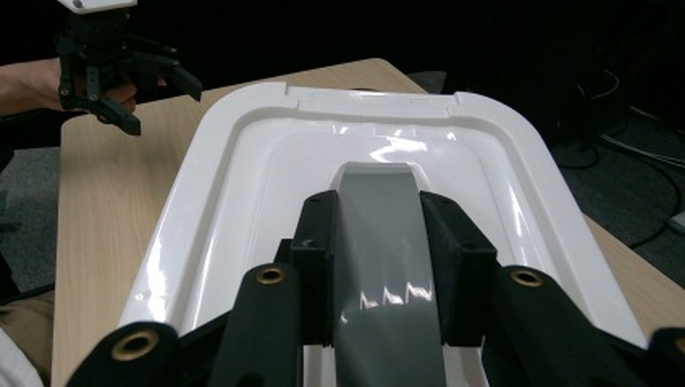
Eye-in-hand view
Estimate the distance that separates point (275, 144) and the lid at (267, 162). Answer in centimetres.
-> 1.3 cm
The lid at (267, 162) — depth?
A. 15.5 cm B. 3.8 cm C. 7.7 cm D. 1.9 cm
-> A. 15.5 cm
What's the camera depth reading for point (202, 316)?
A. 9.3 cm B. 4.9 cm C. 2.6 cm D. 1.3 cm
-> A. 9.3 cm
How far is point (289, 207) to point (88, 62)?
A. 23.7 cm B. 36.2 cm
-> B. 36.2 cm
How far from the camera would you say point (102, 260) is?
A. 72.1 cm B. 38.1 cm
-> B. 38.1 cm
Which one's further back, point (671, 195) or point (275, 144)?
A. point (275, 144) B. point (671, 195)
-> B. point (671, 195)
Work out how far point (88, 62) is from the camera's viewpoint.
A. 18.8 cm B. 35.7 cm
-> B. 35.7 cm
